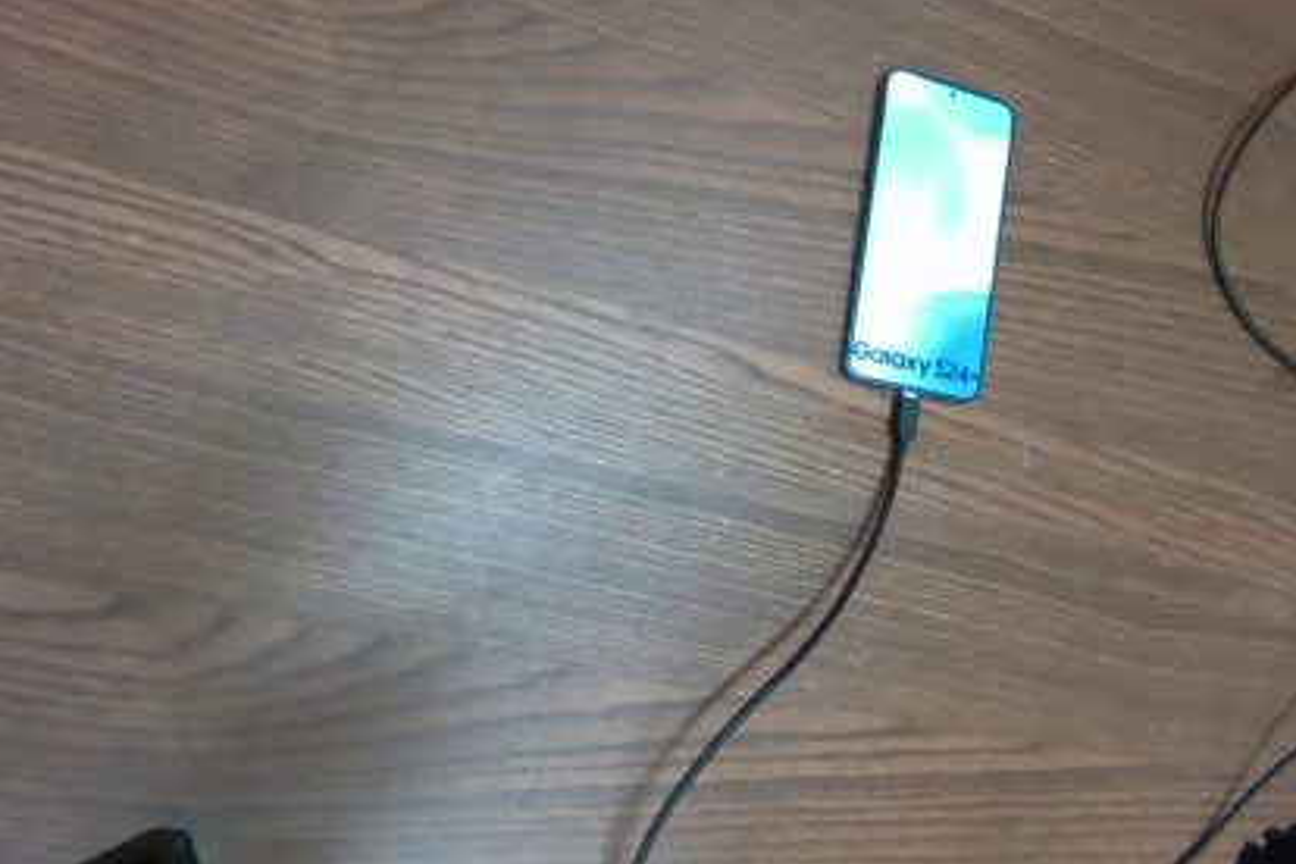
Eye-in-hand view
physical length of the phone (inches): 6.0
